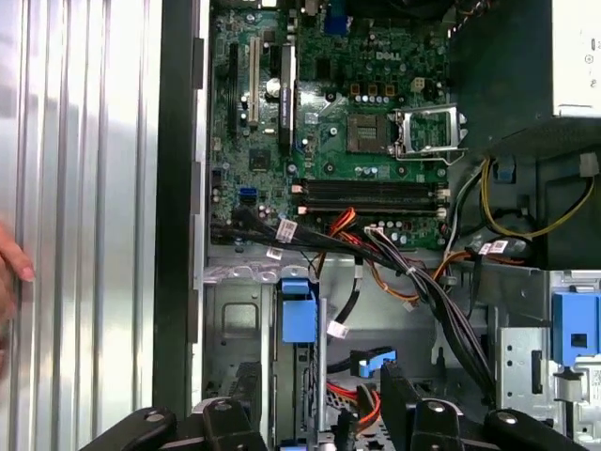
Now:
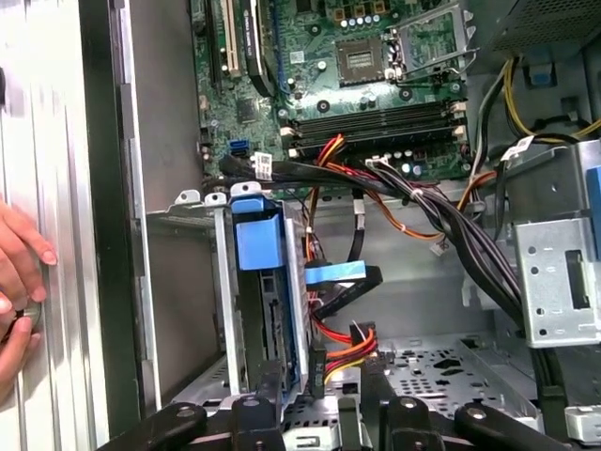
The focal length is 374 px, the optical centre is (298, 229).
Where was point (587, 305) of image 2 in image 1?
[540, 392]
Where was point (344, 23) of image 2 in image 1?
[358, 98]
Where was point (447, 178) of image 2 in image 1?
[424, 247]
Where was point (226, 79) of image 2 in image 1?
[242, 126]
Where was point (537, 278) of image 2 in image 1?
[510, 369]
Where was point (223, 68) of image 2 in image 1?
[242, 116]
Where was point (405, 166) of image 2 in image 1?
[394, 235]
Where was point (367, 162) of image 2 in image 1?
[366, 229]
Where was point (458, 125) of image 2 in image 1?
[442, 207]
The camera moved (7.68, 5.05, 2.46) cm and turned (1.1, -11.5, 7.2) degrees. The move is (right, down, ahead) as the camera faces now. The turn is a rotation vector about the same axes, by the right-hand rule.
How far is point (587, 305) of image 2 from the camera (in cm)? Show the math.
In image 1: (540, 392)
Lens distortion: small
Corrected for the turn = (540, 392) rotated by (-1.1, 11.5, -7.2) degrees = (692, 388)
Shift in x = 692 - 587 = 105 px
Pixels from centre = 692 - 298 = 394 px
Depth = (focal length * move right - pixels from centre * move ahead) / shift = (374 * 7.68 - 394 * 2.46) / 105 = (2872.32 - 969.24) / 105 = 1903.08 / 105 = 18.1 cm
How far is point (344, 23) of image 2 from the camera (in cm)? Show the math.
In image 1: (358, 98)
Lens distortion: small
Corrected for the turn = (358, 98) rotated by (-1.1, 11.5, -7.2) degrees = (420, 88)
Shift in x = 420 - 344 = 76 px
Pixels from centre = 420 - 298 = 122 px
Depth = (focal length * move right - pixels from centre * move ahead) / shift = (374 * 7.68 - 122 * 2.46) / 76 = (2872.32 - 300.12) / 76 = 2572.2 / 76 = 33.8 cm
